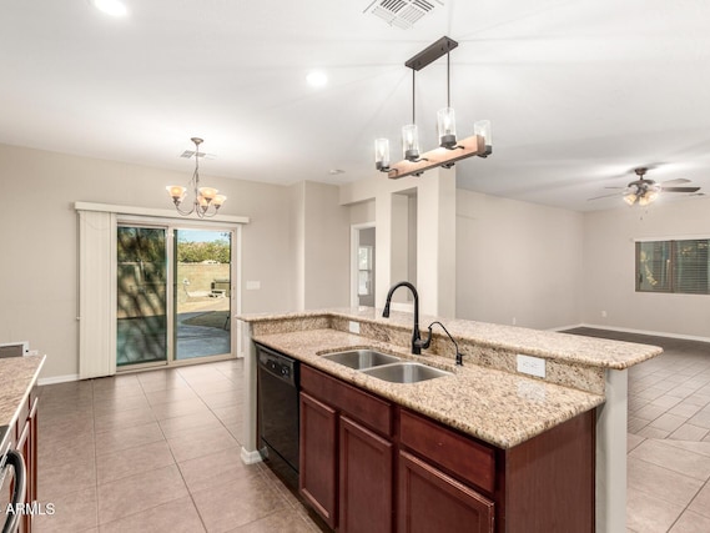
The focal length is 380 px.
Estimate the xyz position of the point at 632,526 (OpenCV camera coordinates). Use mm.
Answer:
(1555, 1456, 2093)

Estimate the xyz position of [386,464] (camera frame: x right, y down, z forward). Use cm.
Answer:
(13, 83, 159)

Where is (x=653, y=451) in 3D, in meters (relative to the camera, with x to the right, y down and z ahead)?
(2.35, 1.46, 2.93)

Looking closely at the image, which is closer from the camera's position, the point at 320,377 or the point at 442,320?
the point at 320,377

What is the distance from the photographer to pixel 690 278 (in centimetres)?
736

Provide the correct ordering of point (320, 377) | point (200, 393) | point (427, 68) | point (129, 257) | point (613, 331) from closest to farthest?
point (320, 377)
point (427, 68)
point (200, 393)
point (129, 257)
point (613, 331)

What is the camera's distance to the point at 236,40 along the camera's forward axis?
2.38 metres

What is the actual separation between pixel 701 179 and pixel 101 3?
7.51 m

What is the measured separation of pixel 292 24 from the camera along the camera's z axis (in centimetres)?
222

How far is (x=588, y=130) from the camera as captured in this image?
3772 mm

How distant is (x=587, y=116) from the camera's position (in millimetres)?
3441

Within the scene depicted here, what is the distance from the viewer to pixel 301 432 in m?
2.21

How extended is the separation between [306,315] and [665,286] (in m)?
8.14

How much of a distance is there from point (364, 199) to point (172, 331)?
341 cm

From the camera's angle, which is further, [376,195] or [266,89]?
[376,195]

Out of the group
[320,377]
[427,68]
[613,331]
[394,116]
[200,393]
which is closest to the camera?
[320,377]

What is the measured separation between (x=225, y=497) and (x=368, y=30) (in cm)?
297

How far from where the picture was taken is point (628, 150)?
4348 mm

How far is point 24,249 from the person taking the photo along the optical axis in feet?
14.8

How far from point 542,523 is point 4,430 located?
181cm

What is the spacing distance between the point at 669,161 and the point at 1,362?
22.0 feet

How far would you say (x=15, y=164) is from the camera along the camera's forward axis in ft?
14.7
